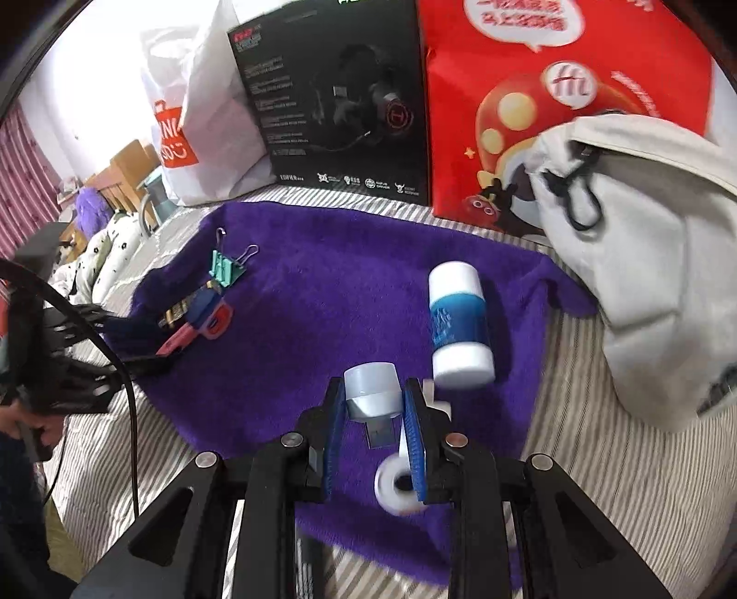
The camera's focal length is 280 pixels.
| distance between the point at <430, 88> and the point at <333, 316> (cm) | 19.5 |
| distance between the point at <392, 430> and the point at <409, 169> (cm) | 23.3 |
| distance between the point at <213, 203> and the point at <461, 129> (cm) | 37.0 |
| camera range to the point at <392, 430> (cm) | 11.2 |
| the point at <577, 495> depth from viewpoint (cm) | 4.7 |
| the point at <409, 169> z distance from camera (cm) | 24.7 |
